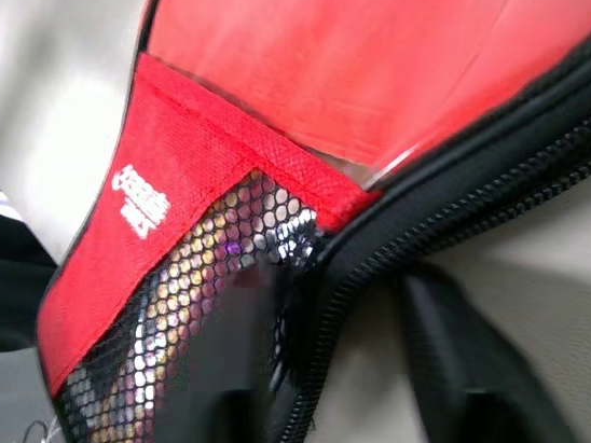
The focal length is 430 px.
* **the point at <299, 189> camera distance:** 10 centimetres.
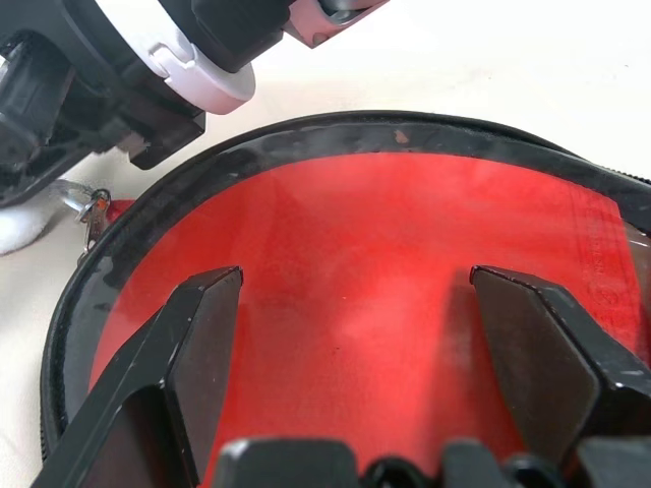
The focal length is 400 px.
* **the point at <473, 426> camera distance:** 9 centimetres.
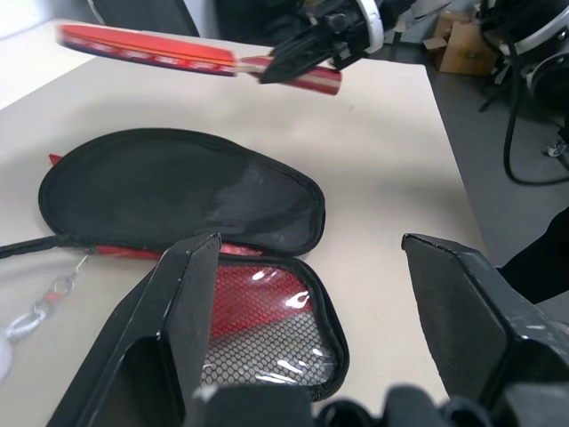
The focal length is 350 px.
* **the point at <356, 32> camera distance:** 31 centimetres.
